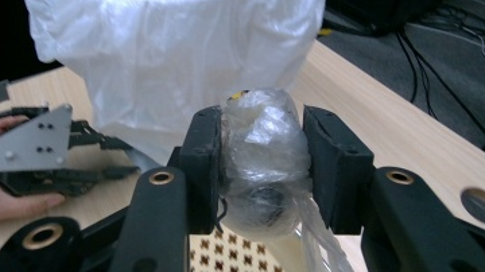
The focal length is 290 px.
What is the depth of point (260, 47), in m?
0.24
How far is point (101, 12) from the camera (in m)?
0.19
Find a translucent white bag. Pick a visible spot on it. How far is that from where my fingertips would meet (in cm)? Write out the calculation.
Where the fingertips would meet: at (259, 132), depth ~ 11.2 cm
Translucent white bag: at (174, 50), depth ~ 20.2 cm
Forward = object depth - fingertip depth = 20.2 - 11.2 = 9.0 cm
Right of the fingertips ~ -5.2 cm
Down from the fingertips ~ -5.0 cm
Distance = sqrt(forward**2 + right**2 + down**2) = sqrt(9.0**2 + (-5.2)**2 + (-5.0)**2) = 11.5 cm
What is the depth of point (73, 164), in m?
0.38
